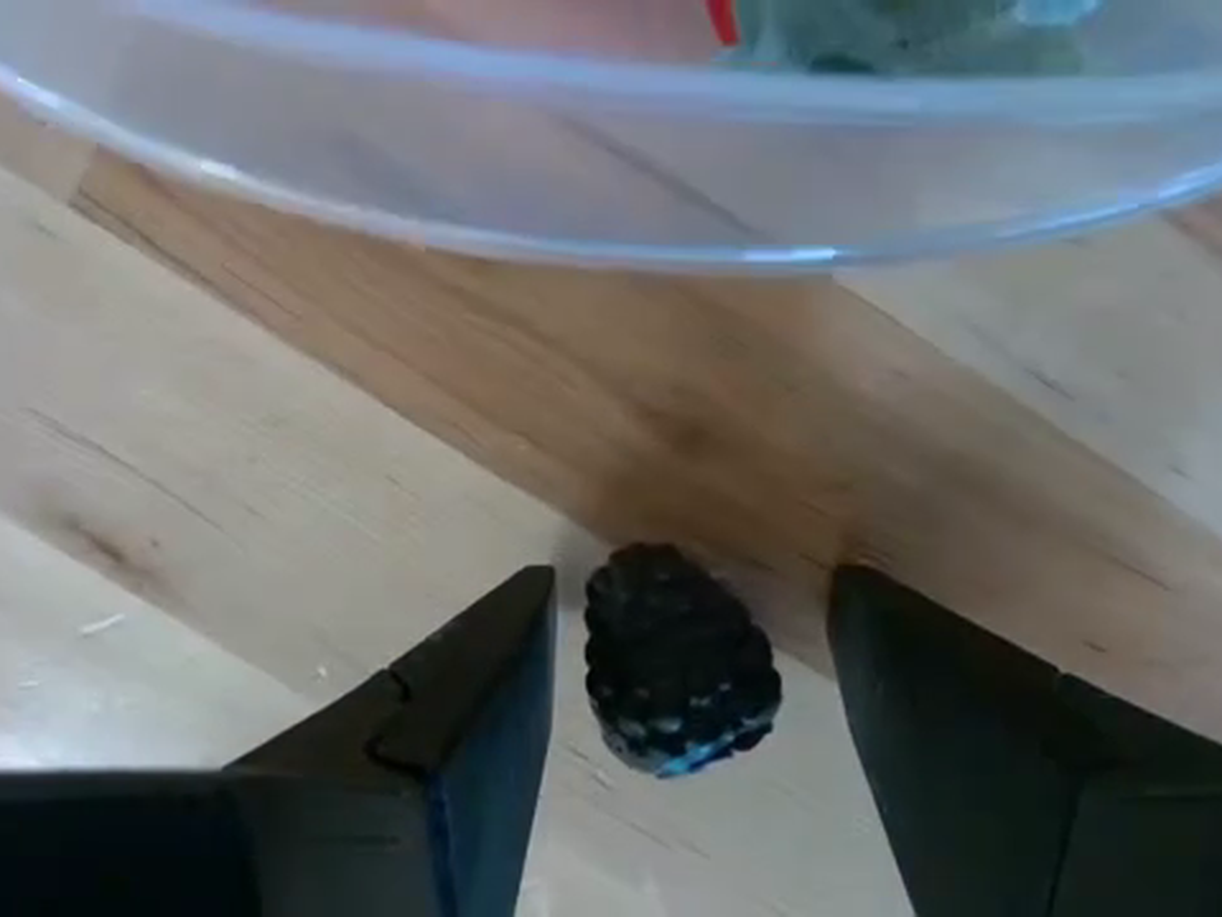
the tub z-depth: 0.102 m.
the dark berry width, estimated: 0.021 m.
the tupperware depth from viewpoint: 0.101 m.
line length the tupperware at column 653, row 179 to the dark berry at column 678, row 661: 0.057 m.
